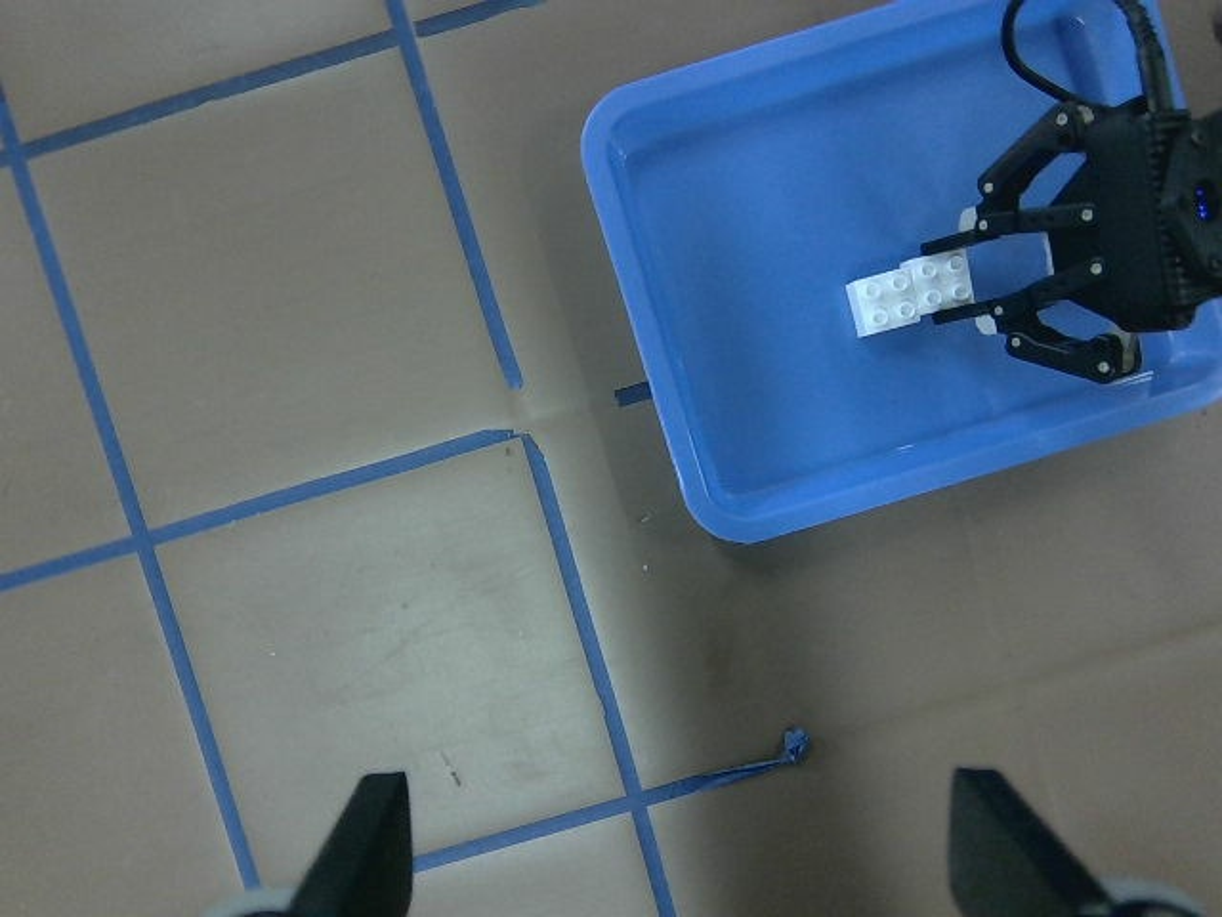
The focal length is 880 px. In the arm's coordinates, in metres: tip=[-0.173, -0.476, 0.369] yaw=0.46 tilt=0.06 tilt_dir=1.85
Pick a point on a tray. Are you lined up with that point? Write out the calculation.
Tray: at (862, 495)
Where the gripper would land: (631, 526)
Error right in the picture: about 0.131 m
Error up in the picture: about 0.020 m
Picture right, in the arm's axes = (cos(yaw), sin(yaw)) = (cos(0.46), sin(0.46)) = (0.896, 0.444)
Picture up, in the arm's axes = (-sin(yaw), cos(yaw)) = (-0.444, 0.896)
Move = error right * picture right + error up * picture up = 0.131 * (0.896, 0.444) + 0.020 * (-0.444, 0.896) = (0.108, 0.076) m
New position = tip + move = (-0.173, -0.476) + (0.108, 0.076) = (-0.065, -0.400) m
Distance to move = sqrt(0.108^2 + 0.076^2) = 0.132 m
Lined up (within 0.02 m)? 0.132 >= 0.02, so no
